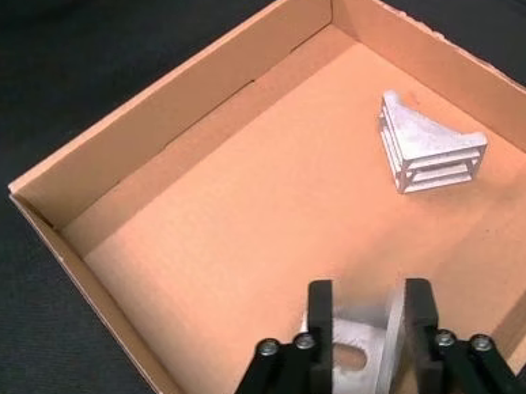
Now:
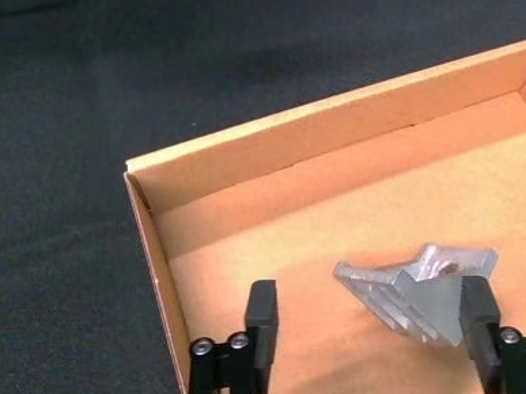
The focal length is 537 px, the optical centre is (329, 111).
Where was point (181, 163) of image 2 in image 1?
[57, 172]
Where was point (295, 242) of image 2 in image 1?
[184, 202]
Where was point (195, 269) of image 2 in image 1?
[107, 255]
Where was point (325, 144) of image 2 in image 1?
[182, 120]
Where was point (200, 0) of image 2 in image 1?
[45, 56]
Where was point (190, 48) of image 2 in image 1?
[49, 95]
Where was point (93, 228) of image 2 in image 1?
[9, 263]
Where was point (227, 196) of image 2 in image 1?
[116, 192]
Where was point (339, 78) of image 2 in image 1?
hidden
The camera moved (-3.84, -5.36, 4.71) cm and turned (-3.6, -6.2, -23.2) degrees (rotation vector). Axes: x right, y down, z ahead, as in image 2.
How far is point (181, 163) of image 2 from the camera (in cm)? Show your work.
In image 1: (57, 172)
Lens distortion: small
Corrected for the turn = (57, 172) rotated by (3.6, 6.2, 23.2) degrees = (130, 41)
Shift in y = 41 - 163 = -122 px
Pixels from centre = 41 - 111 = -70 px
Depth = (focal length · move down - pixels from centre · move ahead) / shift = (537 · (-5.36) - (-70) · 4.71) / (-122) = (-2878.32 - (-329.7)) / (-122) = -2548.62 / (-122) = 20.9 cm
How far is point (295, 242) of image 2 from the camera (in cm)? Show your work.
In image 1: (184, 202)
Lens distortion: small
Corrected for the turn = (184, 202) rotated by (3.6, 6.2, 23.2) degrees = (227, 116)
Shift in y = 116 - 242 = -126 px
Pixels from centre = 116 - 111 = 5 px
Depth = (focal length · move down - pixels from centre · move ahead) / shift = (537 · (-5.36) - 5 · 4.71) / (-126) = (-2878.32 - 23.55) / (-126) = -2901.87 / (-126) = 23.0 cm
